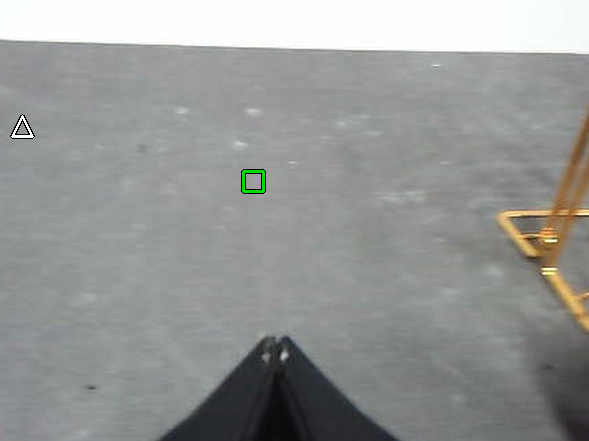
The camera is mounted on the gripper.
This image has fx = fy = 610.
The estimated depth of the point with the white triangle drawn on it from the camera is five hundred fourteen millimetres.
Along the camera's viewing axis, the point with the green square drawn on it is four hundred fifty-eight millimetres out.
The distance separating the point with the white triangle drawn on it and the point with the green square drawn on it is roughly two hundred twelve millimetres.
